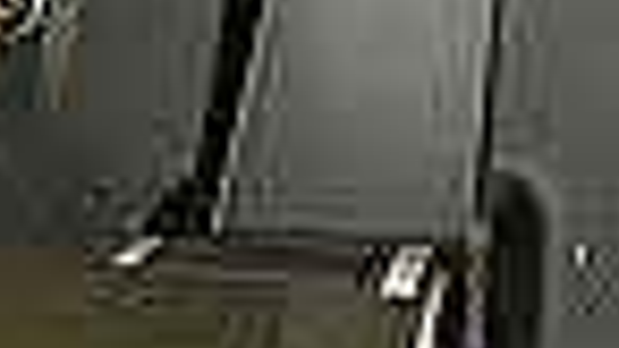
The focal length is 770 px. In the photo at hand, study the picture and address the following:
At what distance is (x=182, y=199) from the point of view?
19.72 inches

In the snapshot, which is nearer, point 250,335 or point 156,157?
point 250,335

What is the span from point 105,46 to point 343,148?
19.3 cm

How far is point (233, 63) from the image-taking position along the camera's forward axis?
0.539 metres

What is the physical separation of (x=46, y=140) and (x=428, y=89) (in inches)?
10.70

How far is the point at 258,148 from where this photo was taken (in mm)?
523

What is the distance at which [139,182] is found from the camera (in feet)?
1.700

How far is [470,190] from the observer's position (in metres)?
0.443

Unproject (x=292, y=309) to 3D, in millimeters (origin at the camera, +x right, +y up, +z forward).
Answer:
(-6, -47, 263)

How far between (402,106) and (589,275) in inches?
6.57

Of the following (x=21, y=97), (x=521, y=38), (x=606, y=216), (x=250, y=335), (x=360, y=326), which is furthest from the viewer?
(x=21, y=97)

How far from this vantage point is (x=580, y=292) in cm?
38.3

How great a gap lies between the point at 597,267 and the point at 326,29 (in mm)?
255

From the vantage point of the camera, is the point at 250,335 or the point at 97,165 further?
the point at 97,165

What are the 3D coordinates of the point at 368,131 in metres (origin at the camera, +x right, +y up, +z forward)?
(0.039, 0.027, 0.493)

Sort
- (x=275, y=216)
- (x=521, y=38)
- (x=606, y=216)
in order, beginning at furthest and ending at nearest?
1. (x=275, y=216)
2. (x=521, y=38)
3. (x=606, y=216)

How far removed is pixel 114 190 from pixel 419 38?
22.6cm

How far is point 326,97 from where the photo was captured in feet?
1.701

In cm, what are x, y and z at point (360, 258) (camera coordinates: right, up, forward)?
(2.4, -3.9, 35.1)

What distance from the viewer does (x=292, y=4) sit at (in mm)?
560

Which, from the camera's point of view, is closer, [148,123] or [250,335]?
[250,335]

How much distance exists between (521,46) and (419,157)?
3.48 inches

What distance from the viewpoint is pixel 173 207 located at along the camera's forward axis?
501 millimetres
